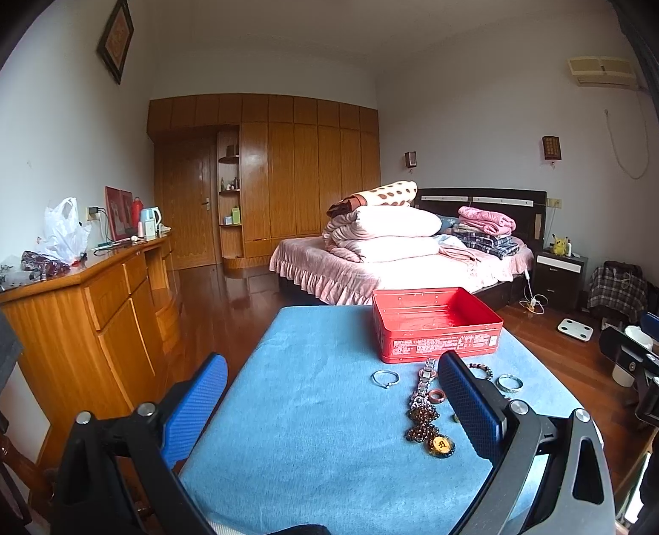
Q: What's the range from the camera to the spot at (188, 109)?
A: 2.72 m
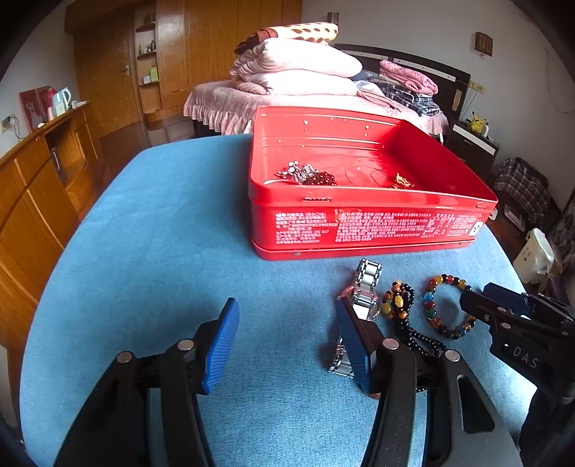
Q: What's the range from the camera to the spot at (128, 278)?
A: 0.15 m
